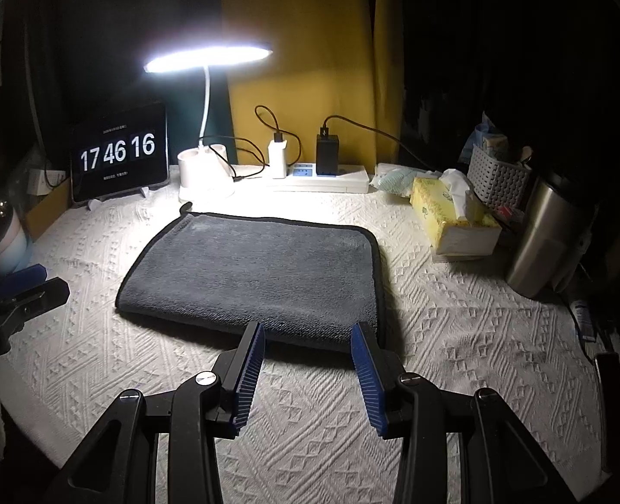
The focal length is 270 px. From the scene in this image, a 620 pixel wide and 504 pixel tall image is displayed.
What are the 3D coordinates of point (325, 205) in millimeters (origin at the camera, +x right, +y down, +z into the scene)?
(25, -76, 437)

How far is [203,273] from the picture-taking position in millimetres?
300

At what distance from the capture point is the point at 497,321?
0.252 metres

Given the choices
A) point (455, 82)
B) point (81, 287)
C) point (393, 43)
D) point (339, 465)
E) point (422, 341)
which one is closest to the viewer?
point (339, 465)

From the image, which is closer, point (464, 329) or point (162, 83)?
point (464, 329)

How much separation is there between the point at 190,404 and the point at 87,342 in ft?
0.919

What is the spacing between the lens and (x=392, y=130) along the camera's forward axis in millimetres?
457

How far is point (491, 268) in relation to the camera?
1.057 ft

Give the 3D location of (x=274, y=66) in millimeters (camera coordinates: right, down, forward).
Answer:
(-61, -325, 381)

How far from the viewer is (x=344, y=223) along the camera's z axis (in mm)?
401

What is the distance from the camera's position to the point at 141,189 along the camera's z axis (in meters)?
0.455

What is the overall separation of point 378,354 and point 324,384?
0.145 metres

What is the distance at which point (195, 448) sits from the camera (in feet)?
0.153

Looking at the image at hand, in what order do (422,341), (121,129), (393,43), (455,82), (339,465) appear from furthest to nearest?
1. (121,129)
2. (455,82)
3. (393,43)
4. (422,341)
5. (339,465)

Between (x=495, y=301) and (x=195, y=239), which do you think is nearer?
(x=495, y=301)

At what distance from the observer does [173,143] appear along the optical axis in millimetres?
491

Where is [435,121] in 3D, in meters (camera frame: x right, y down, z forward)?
(0.251, -0.262, 0.443)

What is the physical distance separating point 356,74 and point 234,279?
370 millimetres

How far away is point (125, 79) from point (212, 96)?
23.9 centimetres

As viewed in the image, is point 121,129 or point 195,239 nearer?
point 195,239

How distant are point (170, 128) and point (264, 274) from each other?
1.362 feet

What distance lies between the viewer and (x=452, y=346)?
233 millimetres

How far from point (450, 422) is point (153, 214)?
481 mm
